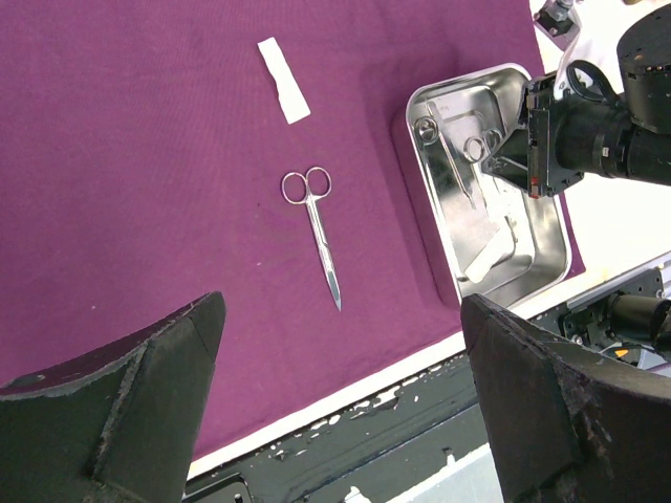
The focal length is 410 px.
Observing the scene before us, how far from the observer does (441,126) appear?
16.99 inches

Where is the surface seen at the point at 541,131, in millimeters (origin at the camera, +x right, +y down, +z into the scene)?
(164, -99, 332)

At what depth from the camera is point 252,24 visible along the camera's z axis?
35.3 cm

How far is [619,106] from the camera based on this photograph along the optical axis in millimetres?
301

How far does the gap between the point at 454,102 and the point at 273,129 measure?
0.20 meters

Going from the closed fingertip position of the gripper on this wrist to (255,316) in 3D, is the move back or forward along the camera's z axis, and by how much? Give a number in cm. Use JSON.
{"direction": "forward", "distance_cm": 22.2}

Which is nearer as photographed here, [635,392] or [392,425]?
[635,392]

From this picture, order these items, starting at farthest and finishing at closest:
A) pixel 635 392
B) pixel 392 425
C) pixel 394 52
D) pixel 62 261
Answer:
pixel 392 425 → pixel 394 52 → pixel 62 261 → pixel 635 392

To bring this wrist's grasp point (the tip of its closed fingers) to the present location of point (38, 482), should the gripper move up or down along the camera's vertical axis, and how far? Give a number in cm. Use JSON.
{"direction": "down", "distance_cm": 1.7}

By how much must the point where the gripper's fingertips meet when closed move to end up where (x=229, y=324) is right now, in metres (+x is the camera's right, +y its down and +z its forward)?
(-0.100, 0.045, 0.214)

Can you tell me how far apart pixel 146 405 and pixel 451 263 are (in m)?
0.34

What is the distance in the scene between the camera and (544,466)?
88mm

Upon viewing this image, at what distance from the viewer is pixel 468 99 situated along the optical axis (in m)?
0.44

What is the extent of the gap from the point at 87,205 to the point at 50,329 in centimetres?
9.9

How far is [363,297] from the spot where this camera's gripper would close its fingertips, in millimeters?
263

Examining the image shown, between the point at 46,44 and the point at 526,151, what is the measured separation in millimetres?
404

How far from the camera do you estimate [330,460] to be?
408mm

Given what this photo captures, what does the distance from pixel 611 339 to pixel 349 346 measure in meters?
0.38

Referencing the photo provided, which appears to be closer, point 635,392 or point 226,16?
point 635,392

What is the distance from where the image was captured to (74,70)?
1.007 feet

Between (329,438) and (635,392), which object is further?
(329,438)

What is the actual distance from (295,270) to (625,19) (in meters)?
0.55

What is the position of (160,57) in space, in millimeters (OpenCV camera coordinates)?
(-146, -158, 328)

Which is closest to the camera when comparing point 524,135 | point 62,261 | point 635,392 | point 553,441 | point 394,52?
point 635,392

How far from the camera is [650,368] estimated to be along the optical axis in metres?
0.57

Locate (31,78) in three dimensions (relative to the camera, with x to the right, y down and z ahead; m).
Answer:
(-0.227, -0.128, 0.298)

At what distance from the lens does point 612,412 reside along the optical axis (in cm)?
6.6
